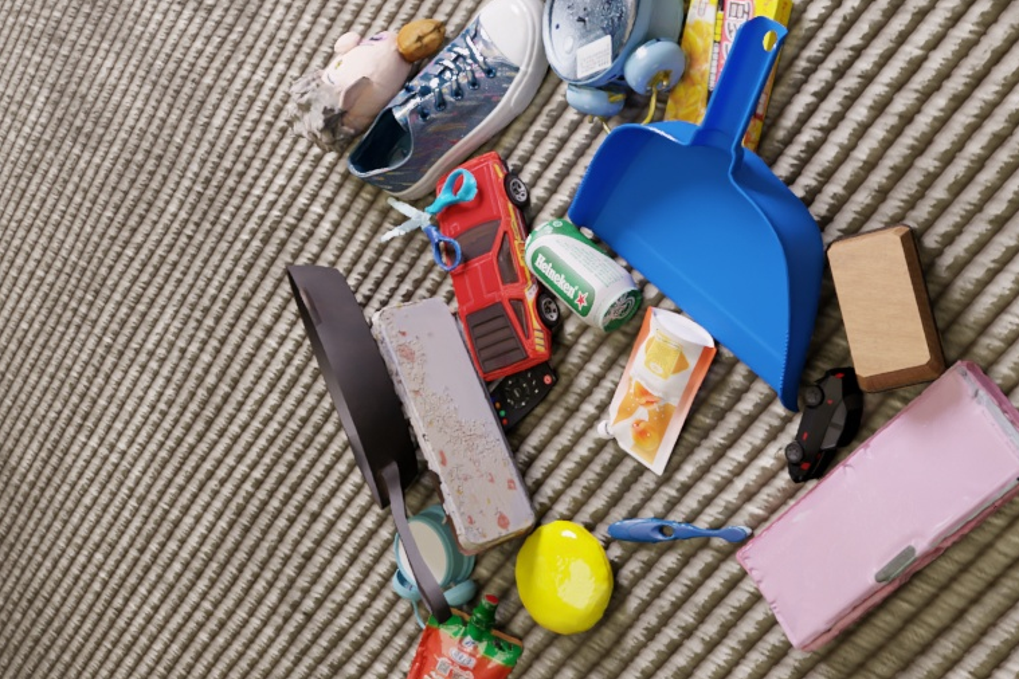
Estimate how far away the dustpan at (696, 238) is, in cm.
87.9
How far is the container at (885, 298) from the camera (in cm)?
84.0
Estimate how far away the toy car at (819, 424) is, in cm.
88.2
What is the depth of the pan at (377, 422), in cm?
104.0
